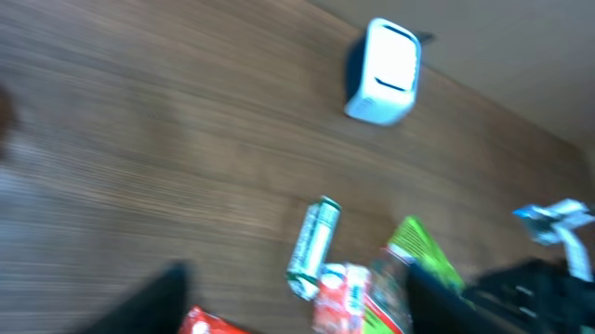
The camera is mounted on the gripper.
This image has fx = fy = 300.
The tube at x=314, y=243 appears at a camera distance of 32.8 centimetres.
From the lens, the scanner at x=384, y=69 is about 41.0 centimetres away.
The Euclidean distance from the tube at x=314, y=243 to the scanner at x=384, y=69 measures 25.3 centimetres.
